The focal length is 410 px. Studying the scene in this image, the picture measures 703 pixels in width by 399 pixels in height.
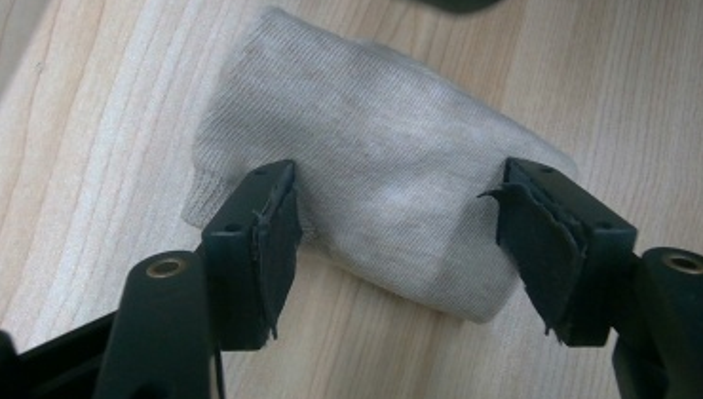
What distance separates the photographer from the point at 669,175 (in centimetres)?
12.9

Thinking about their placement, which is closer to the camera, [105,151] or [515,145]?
[515,145]

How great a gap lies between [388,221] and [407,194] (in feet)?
0.037

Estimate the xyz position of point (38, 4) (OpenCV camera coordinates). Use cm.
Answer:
(-10.8, -6.8, 14.8)

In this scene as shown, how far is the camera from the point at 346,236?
0.102 m

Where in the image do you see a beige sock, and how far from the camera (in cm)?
(377,160), 9.9 cm

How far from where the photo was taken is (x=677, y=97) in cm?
13.4

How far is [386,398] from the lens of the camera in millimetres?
119

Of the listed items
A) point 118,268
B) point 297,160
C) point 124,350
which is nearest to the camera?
point 124,350

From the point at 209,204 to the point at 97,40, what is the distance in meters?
0.084

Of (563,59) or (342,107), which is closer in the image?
(342,107)

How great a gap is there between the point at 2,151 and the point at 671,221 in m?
0.216

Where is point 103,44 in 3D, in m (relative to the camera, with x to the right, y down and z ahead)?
(-0.085, -0.053, 0.144)

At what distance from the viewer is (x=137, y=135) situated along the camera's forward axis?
0.450ft

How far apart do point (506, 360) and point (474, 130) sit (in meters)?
0.070

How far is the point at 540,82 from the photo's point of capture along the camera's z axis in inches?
5.38

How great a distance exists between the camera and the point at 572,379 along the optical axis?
0.118m

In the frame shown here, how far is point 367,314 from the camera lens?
0.124m
